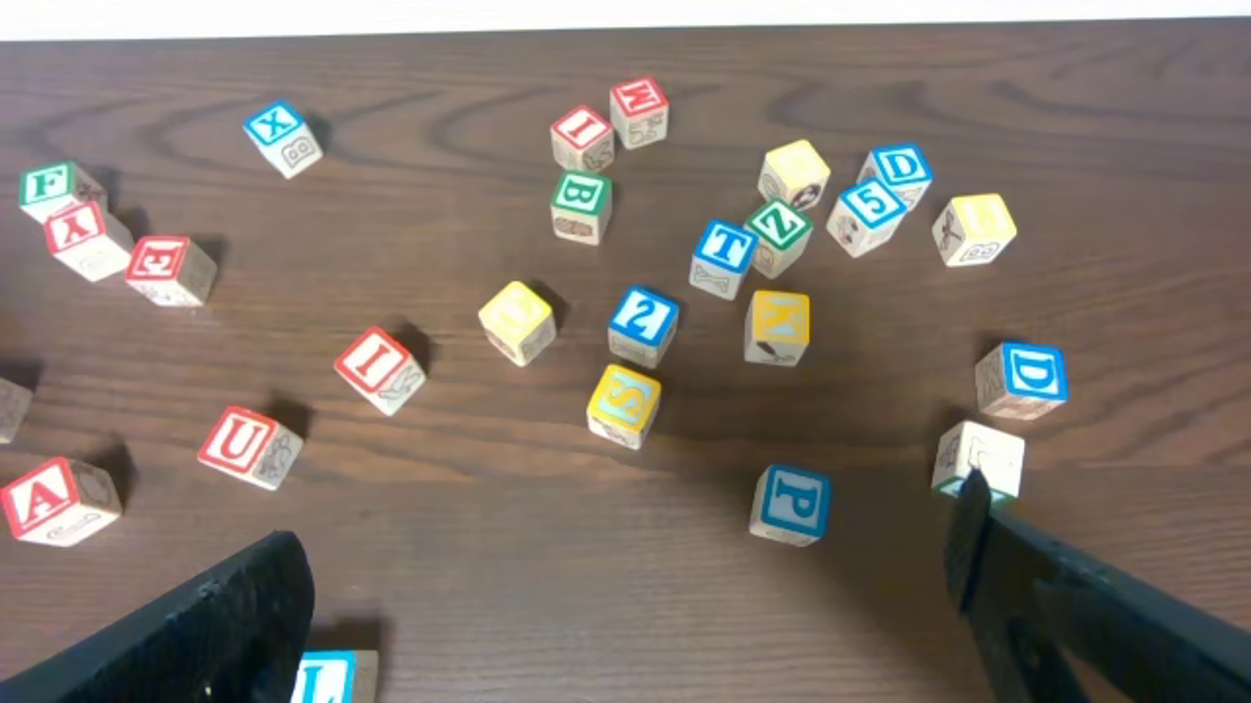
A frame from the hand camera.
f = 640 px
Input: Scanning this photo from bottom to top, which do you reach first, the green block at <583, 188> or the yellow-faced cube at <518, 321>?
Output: the yellow-faced cube
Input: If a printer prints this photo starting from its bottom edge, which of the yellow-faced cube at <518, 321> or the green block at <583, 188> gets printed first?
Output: the yellow-faced cube
